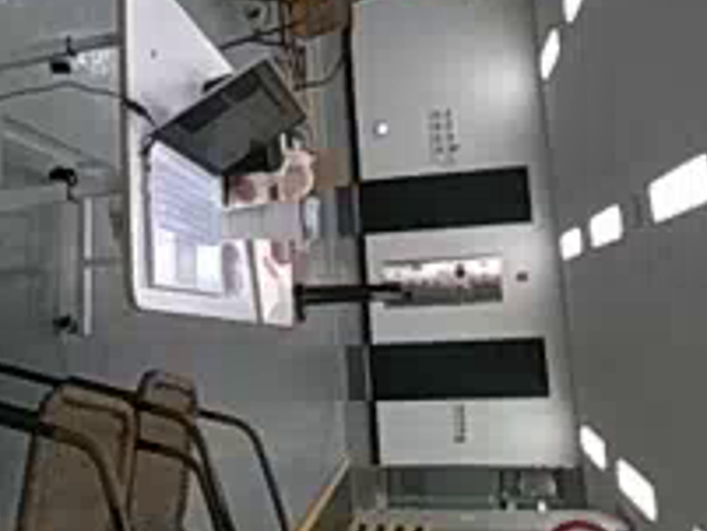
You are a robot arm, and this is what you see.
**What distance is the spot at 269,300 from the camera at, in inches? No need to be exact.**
Roughly 76 inches.

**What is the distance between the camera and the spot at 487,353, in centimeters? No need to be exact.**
Roughly 924 centimeters.

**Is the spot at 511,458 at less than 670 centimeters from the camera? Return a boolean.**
False

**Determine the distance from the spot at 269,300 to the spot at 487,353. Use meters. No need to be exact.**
Roughly 7.56 meters.

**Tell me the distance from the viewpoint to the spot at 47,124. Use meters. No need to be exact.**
Roughly 2.23 meters.

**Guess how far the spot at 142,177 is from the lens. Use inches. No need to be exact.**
Roughly 45 inches.

